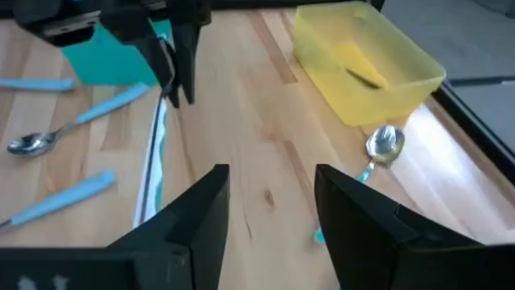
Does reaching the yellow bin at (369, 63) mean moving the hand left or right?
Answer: Right
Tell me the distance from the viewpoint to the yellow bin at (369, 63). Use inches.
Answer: 19.4 in
